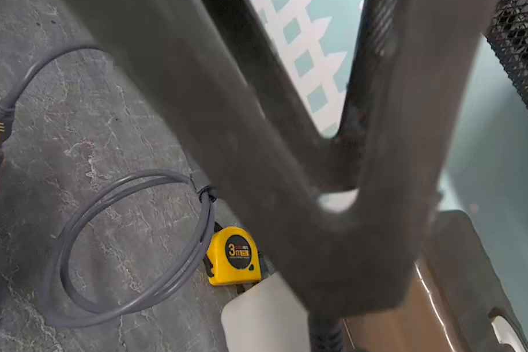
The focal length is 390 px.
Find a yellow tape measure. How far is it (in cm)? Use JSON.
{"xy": [231, 254], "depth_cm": 39.7}
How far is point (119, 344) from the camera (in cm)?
30.8
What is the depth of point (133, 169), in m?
0.388
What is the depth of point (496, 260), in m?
0.408
